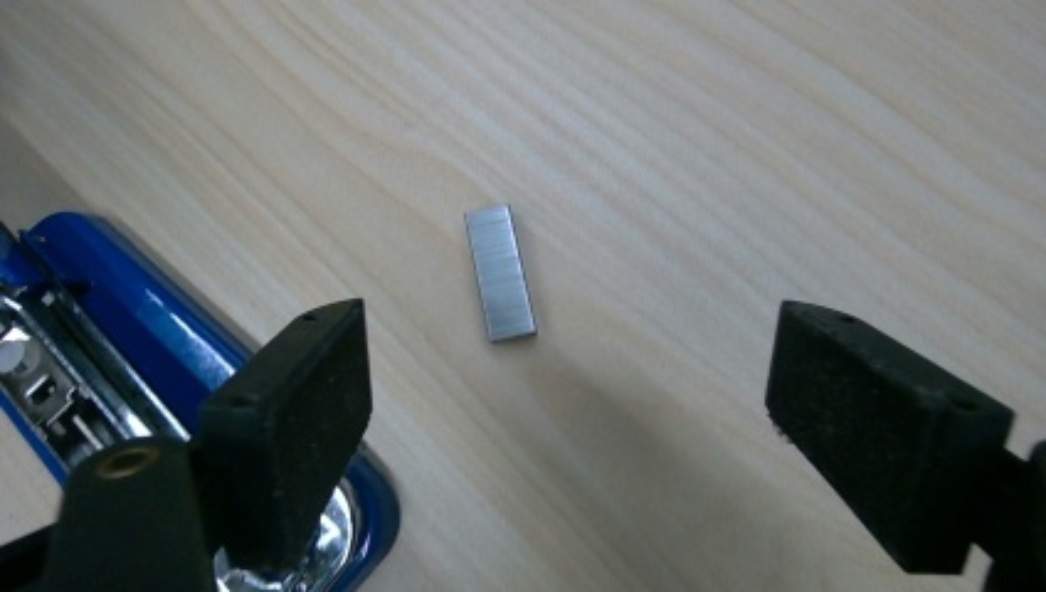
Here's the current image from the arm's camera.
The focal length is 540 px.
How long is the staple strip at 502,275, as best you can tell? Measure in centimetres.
The overall length of the staple strip at 502,275 works out to 3.6 cm.

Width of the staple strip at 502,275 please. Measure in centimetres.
A grasp on the staple strip at 502,275 requires a jaw opening of about 1.2 cm.

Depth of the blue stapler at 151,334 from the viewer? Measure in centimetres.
From the viewpoint of this photo, the blue stapler at 151,334 is 14.2 cm away.

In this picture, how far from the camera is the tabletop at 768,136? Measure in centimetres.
Relative to the camera, the tabletop at 768,136 sits at a depth of 15.4 cm.

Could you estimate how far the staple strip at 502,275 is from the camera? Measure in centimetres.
The estimated depth of the staple strip at 502,275 from the camera is 14.3 cm.

